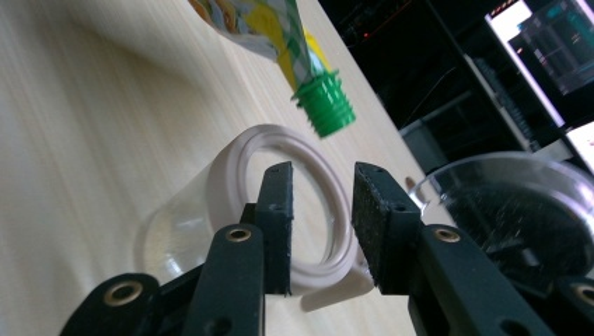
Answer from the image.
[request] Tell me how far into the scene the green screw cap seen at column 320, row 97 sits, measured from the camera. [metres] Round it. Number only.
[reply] 0.11
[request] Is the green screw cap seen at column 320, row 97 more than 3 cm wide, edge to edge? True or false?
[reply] false
